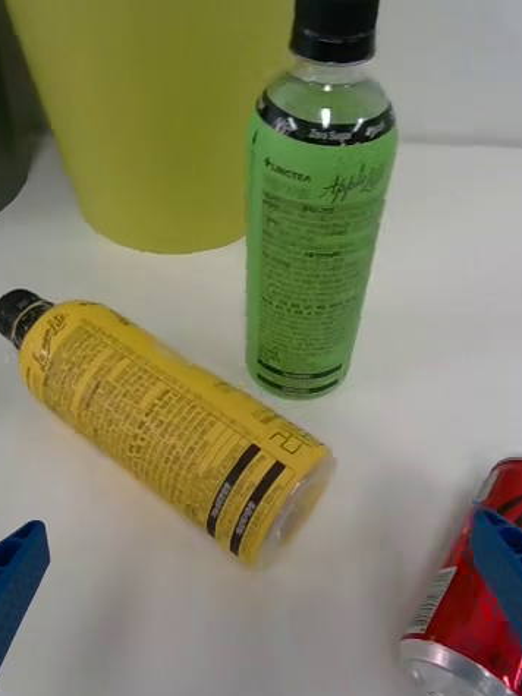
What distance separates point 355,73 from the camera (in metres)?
0.214

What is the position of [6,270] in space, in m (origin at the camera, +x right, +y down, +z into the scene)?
(-0.180, -0.055, 0.406)

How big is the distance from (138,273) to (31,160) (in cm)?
18.3

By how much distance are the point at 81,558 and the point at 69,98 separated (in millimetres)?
261

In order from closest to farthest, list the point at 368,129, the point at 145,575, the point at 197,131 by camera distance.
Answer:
the point at 368,129 < the point at 145,575 < the point at 197,131

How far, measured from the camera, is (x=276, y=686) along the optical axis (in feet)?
0.779

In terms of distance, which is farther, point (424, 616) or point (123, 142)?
point (123, 142)

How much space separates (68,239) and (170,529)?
9.72 inches

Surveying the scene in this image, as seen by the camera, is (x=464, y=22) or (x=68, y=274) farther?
(x=464, y=22)

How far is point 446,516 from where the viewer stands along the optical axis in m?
0.291

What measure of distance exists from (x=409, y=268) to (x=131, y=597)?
0.287m

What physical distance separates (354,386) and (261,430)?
0.371 feet

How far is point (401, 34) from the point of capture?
468 mm

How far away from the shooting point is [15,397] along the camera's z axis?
33.4 centimetres

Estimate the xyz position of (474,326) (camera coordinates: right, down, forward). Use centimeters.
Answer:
(14.1, -1.4, 38.1)

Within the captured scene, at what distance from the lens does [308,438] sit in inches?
9.97

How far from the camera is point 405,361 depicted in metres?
0.359

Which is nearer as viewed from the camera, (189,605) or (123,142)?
(189,605)

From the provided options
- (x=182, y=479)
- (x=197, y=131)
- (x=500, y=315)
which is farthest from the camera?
(x=500, y=315)

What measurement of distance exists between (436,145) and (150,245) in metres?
0.291

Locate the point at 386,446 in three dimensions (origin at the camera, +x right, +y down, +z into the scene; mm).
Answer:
(70, 55, 318)

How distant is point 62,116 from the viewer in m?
0.362

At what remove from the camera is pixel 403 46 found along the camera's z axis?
475 millimetres
